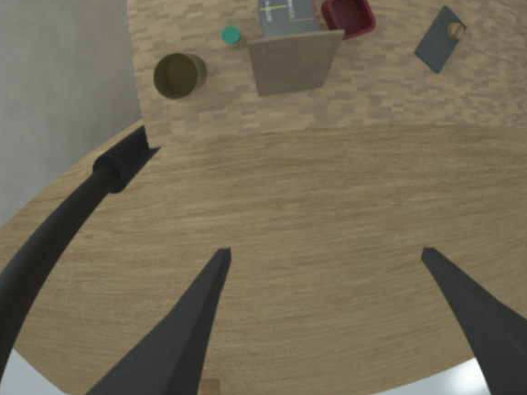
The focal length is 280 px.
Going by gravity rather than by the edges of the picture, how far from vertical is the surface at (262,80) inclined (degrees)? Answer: 28 deg
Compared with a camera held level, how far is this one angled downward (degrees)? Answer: 62 deg
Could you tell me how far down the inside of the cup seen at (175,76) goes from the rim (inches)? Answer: 2.8 inches
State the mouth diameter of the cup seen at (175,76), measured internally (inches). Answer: 2.9 inches
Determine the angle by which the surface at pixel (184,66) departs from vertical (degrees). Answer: 90 deg
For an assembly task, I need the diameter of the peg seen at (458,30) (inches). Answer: 1.4 inches
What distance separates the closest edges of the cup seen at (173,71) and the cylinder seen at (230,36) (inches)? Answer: 2.0 inches
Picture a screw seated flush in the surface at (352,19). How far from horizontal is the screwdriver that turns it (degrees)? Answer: 90 deg
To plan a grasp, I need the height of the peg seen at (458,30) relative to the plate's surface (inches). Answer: 0.6 inches
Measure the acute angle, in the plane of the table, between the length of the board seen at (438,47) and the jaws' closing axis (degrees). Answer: 60 deg
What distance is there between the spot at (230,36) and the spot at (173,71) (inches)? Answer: 4.7 inches
